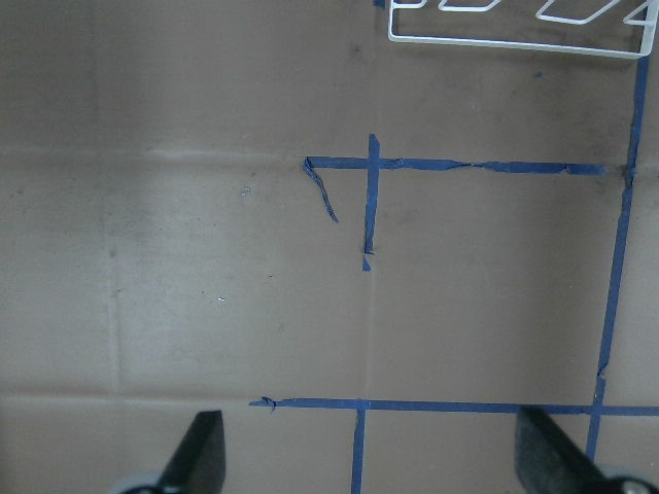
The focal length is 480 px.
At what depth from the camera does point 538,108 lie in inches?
16.99

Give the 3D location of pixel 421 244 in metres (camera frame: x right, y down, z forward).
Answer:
(0.082, 0.001, 0.454)

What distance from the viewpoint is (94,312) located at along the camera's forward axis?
46.5 centimetres

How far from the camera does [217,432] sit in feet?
0.448

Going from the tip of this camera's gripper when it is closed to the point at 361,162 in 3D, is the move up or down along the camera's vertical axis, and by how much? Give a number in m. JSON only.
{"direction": "up", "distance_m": 0.136}

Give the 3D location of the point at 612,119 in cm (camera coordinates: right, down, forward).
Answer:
(25.3, -11.3, 43.3)

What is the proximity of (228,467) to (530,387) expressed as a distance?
0.322 meters

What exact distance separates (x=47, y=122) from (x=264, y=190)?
0.205 meters

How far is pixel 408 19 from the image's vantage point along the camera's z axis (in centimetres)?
41.7

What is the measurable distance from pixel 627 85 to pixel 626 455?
37.1cm

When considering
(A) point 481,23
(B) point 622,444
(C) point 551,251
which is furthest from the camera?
(B) point 622,444

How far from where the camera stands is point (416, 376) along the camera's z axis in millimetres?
477

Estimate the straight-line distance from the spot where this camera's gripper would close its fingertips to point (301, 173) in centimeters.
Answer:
31.2

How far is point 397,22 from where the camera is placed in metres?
0.418

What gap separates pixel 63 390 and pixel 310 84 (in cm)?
39.0

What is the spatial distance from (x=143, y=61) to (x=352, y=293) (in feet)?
0.936

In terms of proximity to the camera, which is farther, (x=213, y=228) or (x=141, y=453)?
(x=141, y=453)

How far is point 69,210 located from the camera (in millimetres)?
447

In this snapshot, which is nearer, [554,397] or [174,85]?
[174,85]

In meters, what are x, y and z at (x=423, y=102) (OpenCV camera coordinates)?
(0.080, -0.128, 0.431)

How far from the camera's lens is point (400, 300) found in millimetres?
463

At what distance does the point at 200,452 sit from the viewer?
0.394ft

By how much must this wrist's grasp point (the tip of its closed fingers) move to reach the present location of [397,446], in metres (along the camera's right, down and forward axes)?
(0.054, 0.149, 0.331)

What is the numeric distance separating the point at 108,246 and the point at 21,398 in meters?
0.189

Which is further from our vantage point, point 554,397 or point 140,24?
point 554,397

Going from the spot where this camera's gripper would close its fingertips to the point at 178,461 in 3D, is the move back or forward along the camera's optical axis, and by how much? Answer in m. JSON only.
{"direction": "back", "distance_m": 0.045}

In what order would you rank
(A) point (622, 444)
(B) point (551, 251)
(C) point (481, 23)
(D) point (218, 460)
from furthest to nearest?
(A) point (622, 444), (B) point (551, 251), (C) point (481, 23), (D) point (218, 460)
